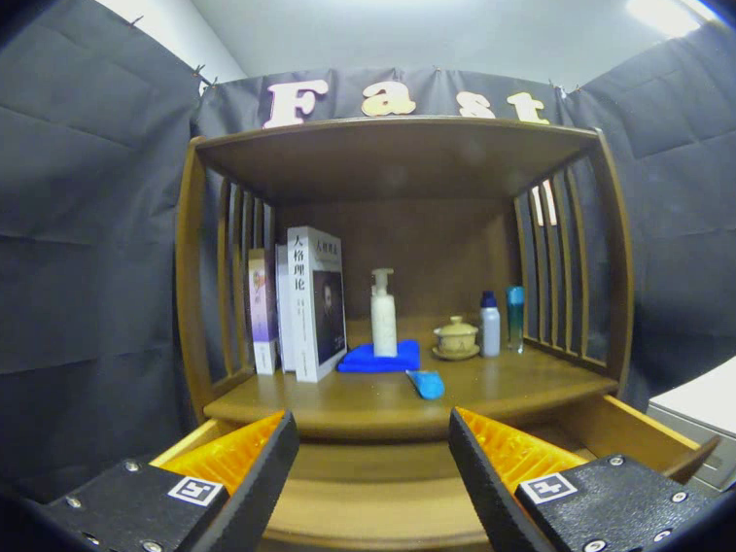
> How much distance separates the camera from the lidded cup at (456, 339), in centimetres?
52.7
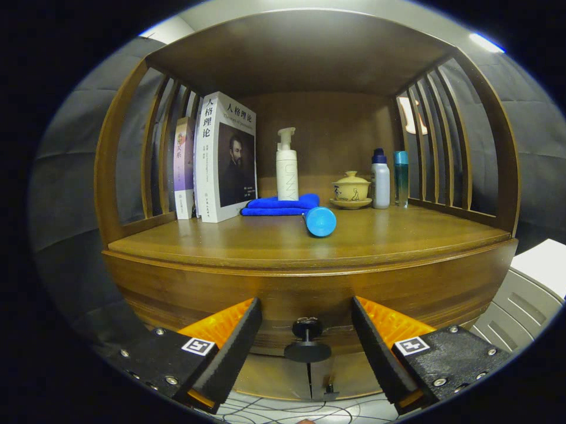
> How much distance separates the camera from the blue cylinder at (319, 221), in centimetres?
20.2
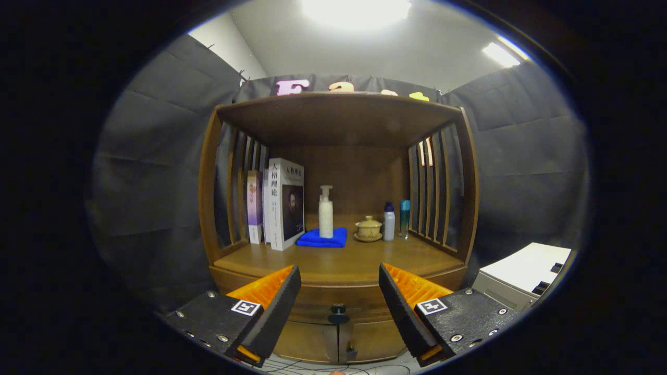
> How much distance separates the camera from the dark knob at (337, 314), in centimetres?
24.2
